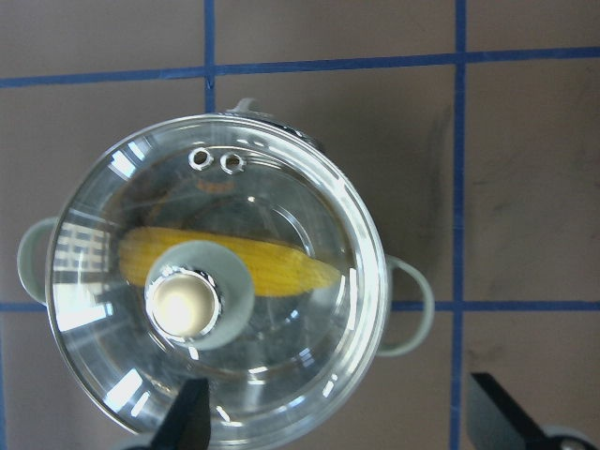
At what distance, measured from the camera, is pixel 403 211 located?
41.6 centimetres

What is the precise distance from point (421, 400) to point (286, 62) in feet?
1.16

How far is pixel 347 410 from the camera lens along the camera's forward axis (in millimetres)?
430

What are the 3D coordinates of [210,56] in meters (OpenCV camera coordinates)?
(-0.094, -0.163, 0.426)

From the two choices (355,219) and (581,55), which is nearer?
(355,219)

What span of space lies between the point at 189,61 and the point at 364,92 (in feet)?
0.57

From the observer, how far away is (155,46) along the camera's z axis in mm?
430

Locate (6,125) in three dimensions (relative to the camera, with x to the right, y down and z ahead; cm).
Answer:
(-31.2, -10.1, 44.9)

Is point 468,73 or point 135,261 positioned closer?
point 135,261

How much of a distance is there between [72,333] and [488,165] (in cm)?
37.7

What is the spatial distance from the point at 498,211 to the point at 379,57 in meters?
0.18

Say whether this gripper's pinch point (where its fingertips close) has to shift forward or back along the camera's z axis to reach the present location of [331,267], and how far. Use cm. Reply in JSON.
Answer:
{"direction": "forward", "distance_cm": 18.8}

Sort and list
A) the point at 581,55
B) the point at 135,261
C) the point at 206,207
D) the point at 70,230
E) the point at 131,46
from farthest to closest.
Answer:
the point at 131,46, the point at 581,55, the point at 206,207, the point at 135,261, the point at 70,230

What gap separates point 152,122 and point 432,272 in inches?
12.35

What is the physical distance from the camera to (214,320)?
255 millimetres

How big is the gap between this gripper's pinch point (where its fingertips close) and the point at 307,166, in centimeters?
18.0

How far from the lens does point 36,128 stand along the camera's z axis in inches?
17.55

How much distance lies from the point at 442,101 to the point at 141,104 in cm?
29.6

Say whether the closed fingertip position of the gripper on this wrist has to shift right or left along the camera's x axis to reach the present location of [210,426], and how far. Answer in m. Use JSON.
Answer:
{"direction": "left", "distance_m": 0.043}

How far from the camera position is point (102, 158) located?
0.31 metres

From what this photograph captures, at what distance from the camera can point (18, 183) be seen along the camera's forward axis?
1.477ft

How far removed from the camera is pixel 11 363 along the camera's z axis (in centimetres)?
46.0

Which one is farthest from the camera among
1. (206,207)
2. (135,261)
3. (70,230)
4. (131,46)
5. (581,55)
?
(131,46)

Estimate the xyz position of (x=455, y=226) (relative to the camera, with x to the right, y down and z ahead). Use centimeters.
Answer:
(14.2, 0.4, 41.2)

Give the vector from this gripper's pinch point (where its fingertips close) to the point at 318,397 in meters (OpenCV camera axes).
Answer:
(-0.002, 0.070, 0.160)

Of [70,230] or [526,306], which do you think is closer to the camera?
[70,230]

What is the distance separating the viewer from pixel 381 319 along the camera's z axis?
303mm
